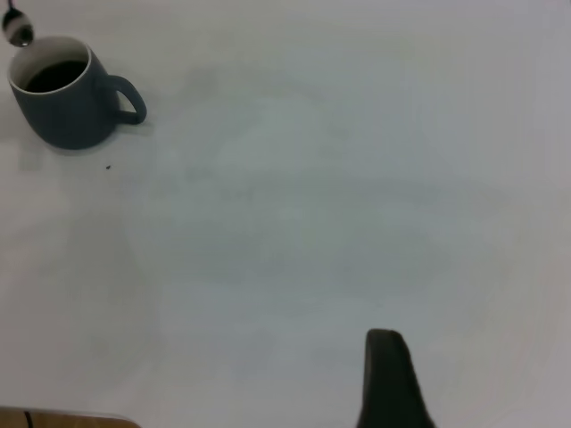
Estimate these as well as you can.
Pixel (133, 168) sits 56.6 cm from the camera.
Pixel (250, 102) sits 61.0 cm from the camera.
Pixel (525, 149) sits 57.8 cm from the camera.
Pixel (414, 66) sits 63.8 cm from the camera.
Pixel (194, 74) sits 63.2 cm from the camera.
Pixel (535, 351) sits 47.0 cm from the camera.
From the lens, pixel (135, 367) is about 46.3 cm away.
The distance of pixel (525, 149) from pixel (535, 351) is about 22.0 cm.
